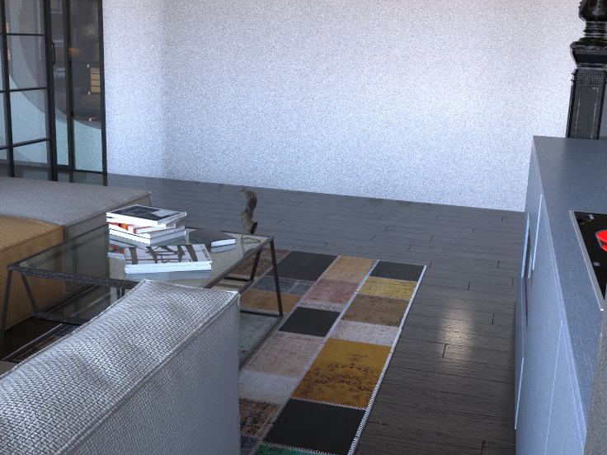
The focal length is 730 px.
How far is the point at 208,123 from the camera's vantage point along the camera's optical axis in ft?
20.4

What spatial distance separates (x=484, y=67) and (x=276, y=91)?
1674 millimetres

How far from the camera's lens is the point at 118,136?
6.48m

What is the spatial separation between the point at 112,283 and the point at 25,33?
320cm

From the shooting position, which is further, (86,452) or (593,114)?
(593,114)

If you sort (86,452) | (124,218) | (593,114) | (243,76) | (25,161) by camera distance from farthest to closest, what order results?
(243,76) > (25,161) > (593,114) > (124,218) > (86,452)

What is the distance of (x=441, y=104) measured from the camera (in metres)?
5.64

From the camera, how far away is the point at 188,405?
1479 mm

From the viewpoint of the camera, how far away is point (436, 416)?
2.52m

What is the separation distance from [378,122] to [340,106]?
33cm

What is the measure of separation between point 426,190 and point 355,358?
3115 millimetres

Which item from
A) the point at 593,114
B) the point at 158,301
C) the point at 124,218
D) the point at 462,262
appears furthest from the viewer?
the point at 462,262

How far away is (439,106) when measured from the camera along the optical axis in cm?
565

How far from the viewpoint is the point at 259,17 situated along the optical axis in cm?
588

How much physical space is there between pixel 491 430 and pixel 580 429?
1.67m

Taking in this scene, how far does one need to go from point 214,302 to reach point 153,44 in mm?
4916

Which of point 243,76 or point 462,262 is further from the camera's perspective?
point 243,76

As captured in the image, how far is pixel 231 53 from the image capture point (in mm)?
6017

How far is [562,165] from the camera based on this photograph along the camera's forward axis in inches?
103

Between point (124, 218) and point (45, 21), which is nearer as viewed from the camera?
point (124, 218)

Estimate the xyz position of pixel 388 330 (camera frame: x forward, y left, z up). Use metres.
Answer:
(3.24, -0.38, -0.45)

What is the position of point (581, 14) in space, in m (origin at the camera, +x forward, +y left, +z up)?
(3.50, -1.35, 1.04)

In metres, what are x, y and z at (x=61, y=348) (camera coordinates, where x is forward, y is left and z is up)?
(1.43, 0.47, -0.23)
